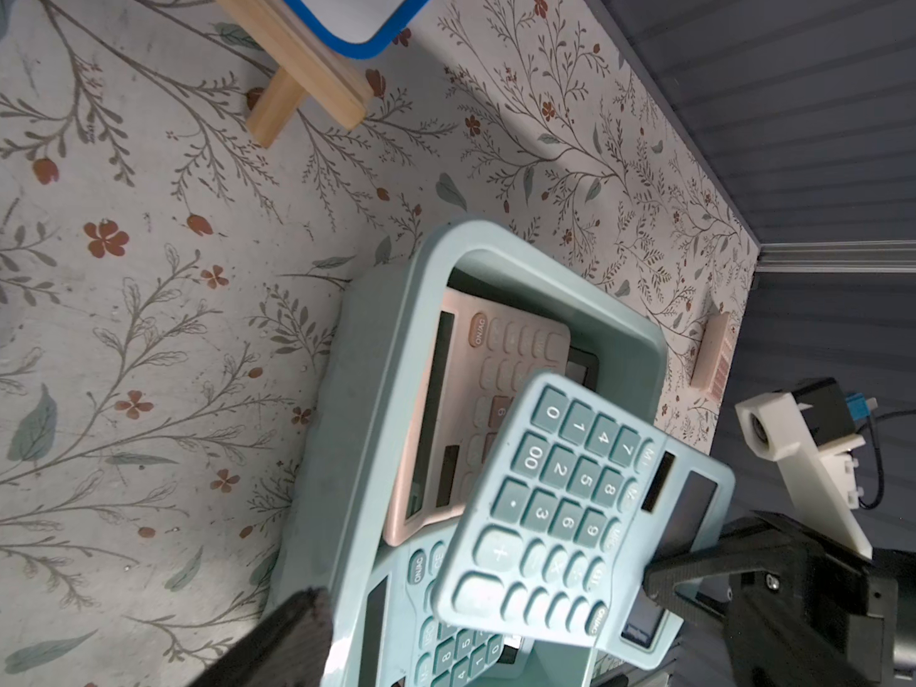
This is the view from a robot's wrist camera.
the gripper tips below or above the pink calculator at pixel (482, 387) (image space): Below.
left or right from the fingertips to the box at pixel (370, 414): Left.
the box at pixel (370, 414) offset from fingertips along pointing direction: 8.4 cm.
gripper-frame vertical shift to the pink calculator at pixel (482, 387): Down 2.7 cm.
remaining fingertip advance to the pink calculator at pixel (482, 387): 14.7 cm.
